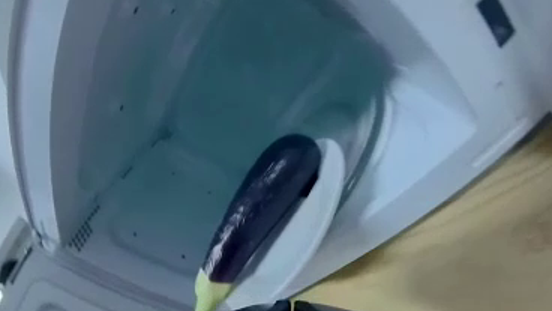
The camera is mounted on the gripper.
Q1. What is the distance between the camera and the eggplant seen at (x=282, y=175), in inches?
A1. 6.1 in

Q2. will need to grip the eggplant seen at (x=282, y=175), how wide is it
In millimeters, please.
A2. 35 mm

